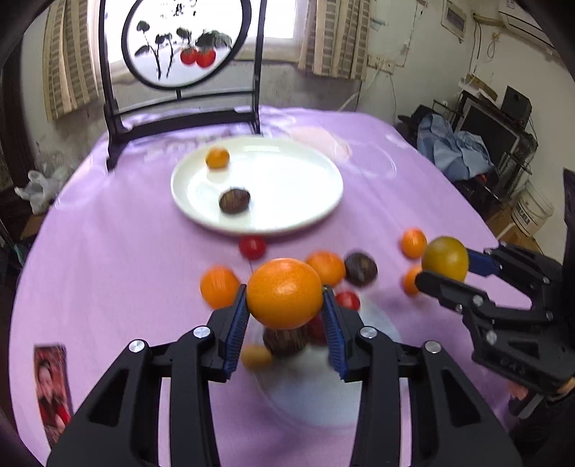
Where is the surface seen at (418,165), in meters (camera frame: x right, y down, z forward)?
(0.330, -0.174, 0.450)

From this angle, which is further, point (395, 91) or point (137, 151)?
point (395, 91)

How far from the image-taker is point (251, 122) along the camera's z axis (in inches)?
17.92

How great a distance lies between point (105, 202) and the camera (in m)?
0.29

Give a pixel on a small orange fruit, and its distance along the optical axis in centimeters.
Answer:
(217,157), 33.9 centimeters

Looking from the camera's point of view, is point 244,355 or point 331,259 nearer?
point 244,355

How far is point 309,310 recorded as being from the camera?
0.10 metres

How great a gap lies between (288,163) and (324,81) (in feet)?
2.95

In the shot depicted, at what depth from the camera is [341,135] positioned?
487mm

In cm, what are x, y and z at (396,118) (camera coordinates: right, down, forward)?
(72.6, -76.9, 114.8)

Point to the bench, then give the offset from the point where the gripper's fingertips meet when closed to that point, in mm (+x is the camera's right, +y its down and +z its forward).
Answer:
(108, 252), offset (-238, -13, 100)

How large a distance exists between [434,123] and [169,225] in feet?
4.20

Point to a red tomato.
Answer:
(252,247)

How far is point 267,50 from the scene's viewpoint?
0.76m

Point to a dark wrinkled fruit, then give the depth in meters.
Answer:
(234,201), 0.275 meters

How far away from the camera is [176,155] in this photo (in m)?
0.39

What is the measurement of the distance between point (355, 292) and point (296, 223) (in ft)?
0.34

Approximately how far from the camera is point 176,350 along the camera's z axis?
6.3 cm

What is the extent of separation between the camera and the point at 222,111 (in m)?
0.43

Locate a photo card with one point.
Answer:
(51, 388)

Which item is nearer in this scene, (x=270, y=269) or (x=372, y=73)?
(x=270, y=269)

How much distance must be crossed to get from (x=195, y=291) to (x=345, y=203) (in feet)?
0.83
